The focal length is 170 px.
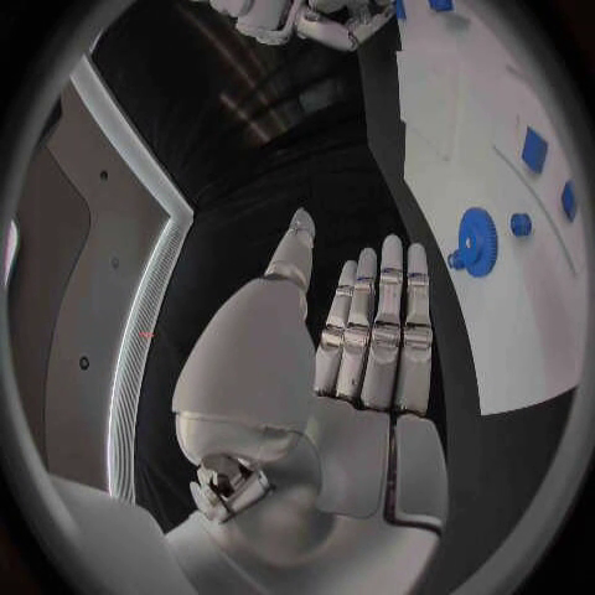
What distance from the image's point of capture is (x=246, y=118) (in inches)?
37.12

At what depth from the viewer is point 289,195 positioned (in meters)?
1.093

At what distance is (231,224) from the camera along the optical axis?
1.233 metres

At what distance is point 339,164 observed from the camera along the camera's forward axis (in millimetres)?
1038

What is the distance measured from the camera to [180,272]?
52.08 inches

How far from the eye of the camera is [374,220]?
0.791 meters

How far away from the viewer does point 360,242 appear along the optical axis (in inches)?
30.66

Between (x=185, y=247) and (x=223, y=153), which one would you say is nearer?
(x=223, y=153)

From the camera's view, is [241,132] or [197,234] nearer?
[241,132]

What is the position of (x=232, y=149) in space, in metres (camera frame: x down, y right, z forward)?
(-1.000, -0.554, 1.135)

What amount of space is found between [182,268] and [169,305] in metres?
0.299

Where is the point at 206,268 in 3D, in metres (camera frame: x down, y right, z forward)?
(-0.184, -0.706, 1.167)

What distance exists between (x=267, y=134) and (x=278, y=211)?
0.549 m

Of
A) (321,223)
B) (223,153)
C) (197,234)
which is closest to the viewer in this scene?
(321,223)

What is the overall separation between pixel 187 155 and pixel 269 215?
39.88 inches

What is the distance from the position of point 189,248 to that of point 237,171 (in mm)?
740

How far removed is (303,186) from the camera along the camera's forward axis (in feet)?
3.531

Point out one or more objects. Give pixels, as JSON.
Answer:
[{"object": "gear", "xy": [477, 237]}]
